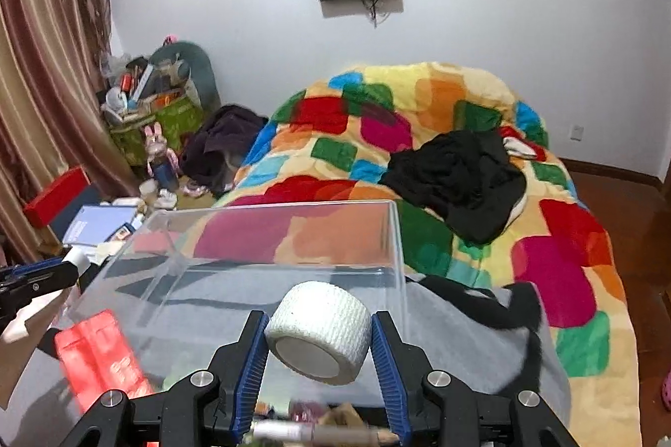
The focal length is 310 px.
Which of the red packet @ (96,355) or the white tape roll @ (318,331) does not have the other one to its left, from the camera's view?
the red packet
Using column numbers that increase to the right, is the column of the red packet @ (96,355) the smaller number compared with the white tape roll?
yes
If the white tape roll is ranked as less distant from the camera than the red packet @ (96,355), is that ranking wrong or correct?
correct
